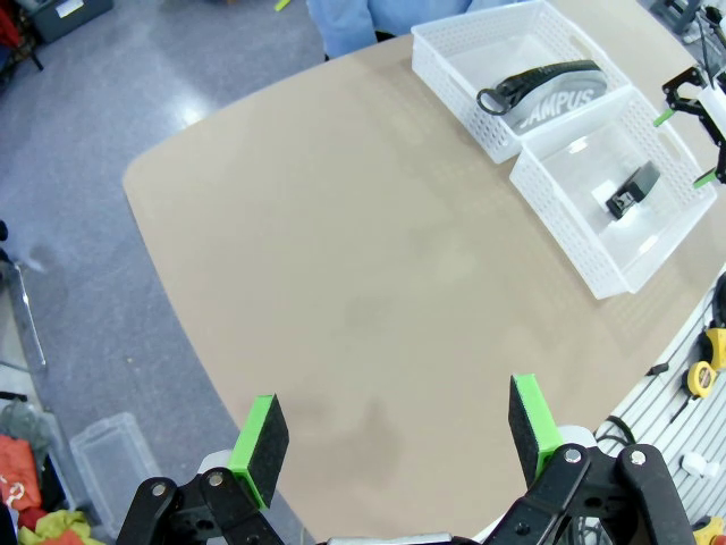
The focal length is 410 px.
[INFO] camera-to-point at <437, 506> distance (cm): 37.9
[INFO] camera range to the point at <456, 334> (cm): 43.6
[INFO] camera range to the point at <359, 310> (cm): 43.6
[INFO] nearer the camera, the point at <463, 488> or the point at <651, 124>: point at <463, 488>
